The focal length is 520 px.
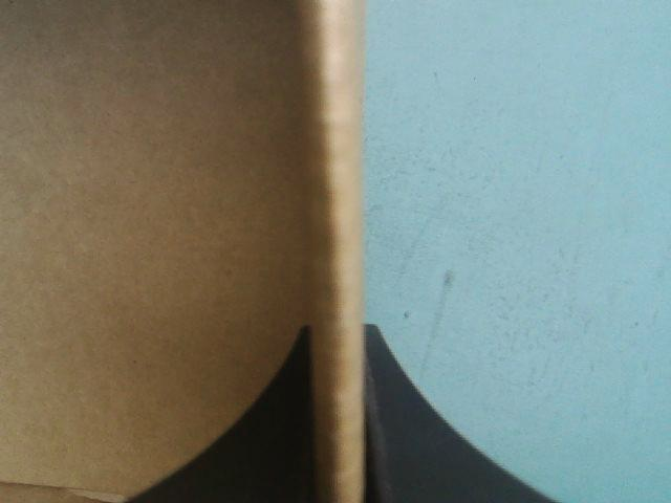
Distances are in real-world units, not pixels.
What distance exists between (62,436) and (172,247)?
0.077m

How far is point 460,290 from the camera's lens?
348 mm

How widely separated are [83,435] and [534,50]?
36.2cm

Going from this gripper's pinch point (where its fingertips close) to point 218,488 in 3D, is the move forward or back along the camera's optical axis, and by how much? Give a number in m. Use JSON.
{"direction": "back", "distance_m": 0.062}

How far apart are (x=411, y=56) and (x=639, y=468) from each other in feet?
1.032

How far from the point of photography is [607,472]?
0.336 metres

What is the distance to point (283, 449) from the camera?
2.83 inches

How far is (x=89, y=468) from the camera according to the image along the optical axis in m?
0.172

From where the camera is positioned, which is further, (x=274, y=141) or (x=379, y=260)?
(x=379, y=260)

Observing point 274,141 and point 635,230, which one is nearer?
point 274,141

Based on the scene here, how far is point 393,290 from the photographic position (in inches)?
13.65

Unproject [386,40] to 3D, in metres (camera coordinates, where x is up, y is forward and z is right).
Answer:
(0.134, 0.372, 0.037)

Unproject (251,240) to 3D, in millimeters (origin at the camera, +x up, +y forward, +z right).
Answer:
(-4, 150, -24)

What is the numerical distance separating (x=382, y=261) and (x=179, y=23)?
23.6 cm

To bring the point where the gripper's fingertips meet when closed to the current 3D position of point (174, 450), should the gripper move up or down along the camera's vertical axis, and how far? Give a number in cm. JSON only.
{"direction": "down", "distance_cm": 4.0}

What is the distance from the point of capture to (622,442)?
339mm

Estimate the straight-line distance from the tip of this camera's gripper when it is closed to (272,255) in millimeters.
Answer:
42

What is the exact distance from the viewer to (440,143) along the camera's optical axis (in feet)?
1.191

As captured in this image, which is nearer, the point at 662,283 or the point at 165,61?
the point at 165,61

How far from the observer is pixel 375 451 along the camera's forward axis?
0.243 feet

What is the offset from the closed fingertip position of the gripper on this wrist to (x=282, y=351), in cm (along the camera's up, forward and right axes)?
(-0.5, 3.3, -1.7)

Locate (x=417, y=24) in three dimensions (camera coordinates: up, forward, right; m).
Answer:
(0.146, 0.375, 0.060)

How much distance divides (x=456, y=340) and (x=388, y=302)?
0.168 ft

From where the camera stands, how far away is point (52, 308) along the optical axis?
0.163 metres
